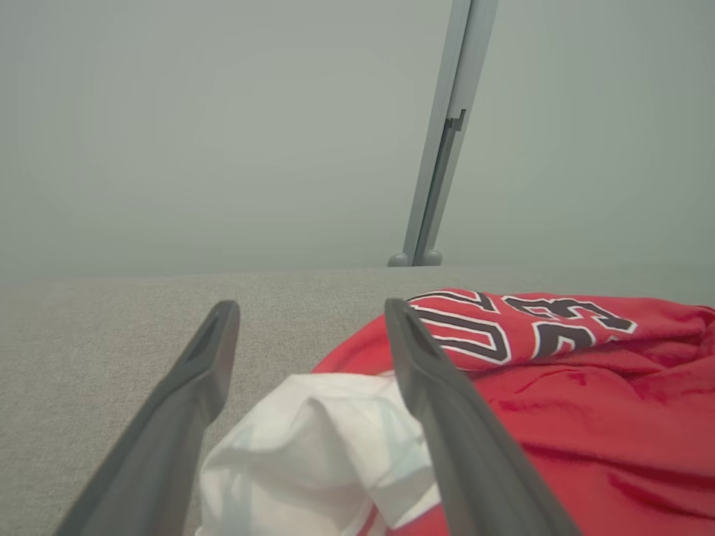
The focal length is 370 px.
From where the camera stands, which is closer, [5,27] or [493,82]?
[5,27]

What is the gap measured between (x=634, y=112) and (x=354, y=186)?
53.5cm

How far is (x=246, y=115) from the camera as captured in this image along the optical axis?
0.537 meters

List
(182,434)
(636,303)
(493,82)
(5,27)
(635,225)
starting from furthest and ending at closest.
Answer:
(635,225) > (493,82) > (5,27) > (636,303) > (182,434)

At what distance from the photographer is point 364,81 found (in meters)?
0.564

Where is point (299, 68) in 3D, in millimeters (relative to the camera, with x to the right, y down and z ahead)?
(-84, -288, 529)

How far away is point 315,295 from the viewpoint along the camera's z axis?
34.0 centimetres

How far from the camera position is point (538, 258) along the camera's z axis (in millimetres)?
838

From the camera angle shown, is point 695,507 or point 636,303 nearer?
point 695,507

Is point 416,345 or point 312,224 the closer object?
point 416,345

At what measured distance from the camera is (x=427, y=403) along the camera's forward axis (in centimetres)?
7.6

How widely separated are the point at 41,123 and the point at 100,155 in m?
0.082

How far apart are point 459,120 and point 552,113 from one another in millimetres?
172

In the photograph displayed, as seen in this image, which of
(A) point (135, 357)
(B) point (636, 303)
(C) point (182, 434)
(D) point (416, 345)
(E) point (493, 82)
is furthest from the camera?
(E) point (493, 82)

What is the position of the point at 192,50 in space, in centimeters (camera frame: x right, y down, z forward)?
(-22.3, -29.5, 47.9)

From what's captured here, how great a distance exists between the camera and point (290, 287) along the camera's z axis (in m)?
0.351

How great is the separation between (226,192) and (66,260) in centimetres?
29.0

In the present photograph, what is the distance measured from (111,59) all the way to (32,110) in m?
0.132

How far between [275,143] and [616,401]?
52.6 cm

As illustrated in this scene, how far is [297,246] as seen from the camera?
66.4 cm

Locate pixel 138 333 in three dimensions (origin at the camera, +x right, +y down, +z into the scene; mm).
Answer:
(-166, 50, 258)

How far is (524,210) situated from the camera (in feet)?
2.518

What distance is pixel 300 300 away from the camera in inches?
12.94
